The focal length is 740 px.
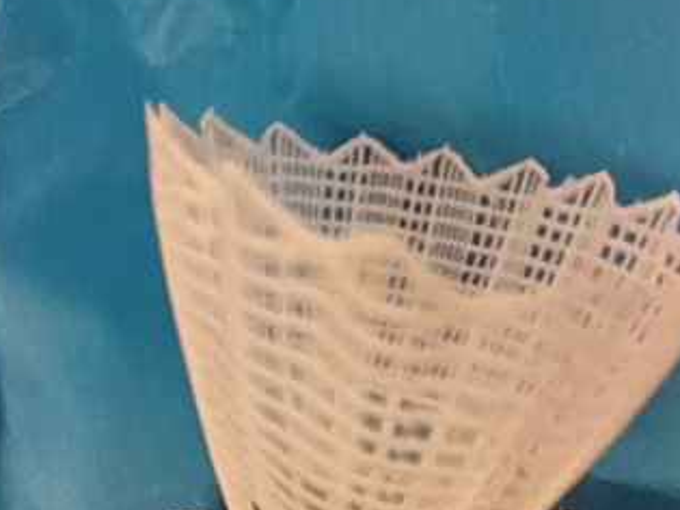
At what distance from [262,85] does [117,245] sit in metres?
0.03

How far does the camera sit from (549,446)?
0.232 feet

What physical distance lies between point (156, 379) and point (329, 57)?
53mm

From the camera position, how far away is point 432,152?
101 millimetres

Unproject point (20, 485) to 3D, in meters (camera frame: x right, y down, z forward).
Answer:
(-0.047, 0.035, 0.099)

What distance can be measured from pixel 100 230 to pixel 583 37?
76 millimetres

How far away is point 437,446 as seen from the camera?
0.230ft

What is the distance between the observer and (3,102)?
0.11 meters

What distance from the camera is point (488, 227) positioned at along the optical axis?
99mm

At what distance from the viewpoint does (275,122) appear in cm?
10.6

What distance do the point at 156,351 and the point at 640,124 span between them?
2.95 inches

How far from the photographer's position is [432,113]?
10.3 cm

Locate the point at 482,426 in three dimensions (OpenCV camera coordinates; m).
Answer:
(0.014, 0.017, 0.070)

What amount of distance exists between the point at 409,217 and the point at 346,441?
0.04 metres

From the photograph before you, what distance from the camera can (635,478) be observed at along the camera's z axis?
0.293 ft

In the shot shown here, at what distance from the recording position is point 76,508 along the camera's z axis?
0.322 ft

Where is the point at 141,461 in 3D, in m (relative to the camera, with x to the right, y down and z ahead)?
(-0.028, 0.029, 0.099)

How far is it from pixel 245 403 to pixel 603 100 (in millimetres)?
64
